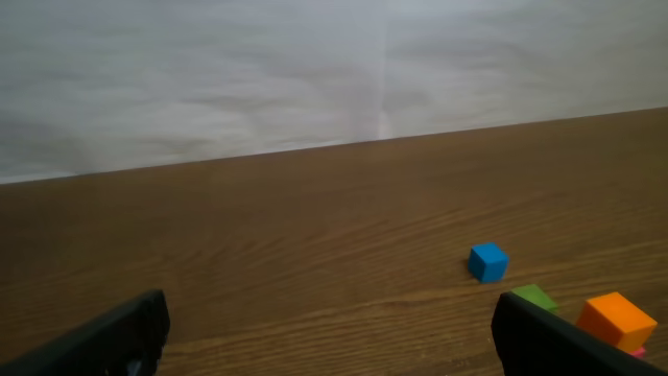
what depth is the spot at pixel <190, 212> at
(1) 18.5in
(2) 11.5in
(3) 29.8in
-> 1
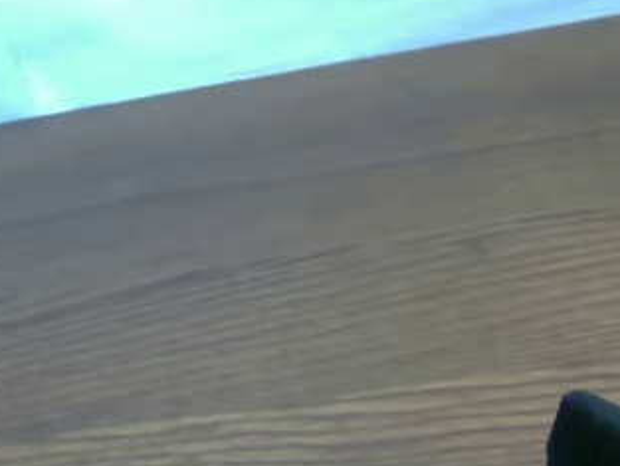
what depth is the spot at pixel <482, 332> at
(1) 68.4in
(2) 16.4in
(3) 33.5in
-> 2
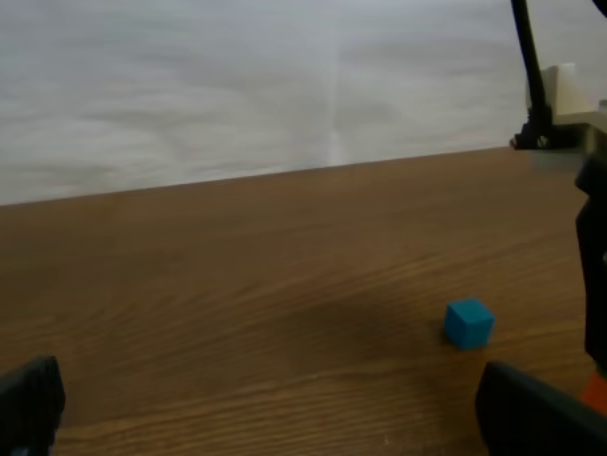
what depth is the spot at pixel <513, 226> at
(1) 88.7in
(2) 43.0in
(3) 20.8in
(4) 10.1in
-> 3
